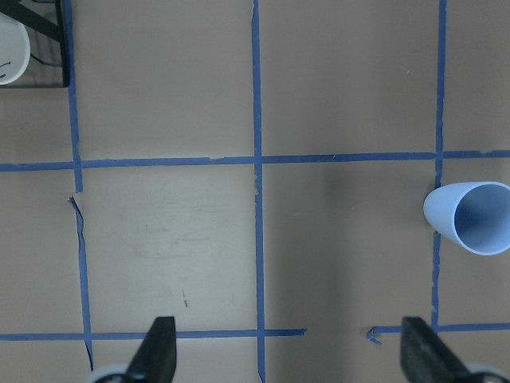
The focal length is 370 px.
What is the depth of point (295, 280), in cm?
50.6
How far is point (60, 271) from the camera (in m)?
0.505
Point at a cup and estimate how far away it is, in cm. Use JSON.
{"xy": [468, 211], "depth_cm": 48.6}
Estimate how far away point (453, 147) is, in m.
0.490
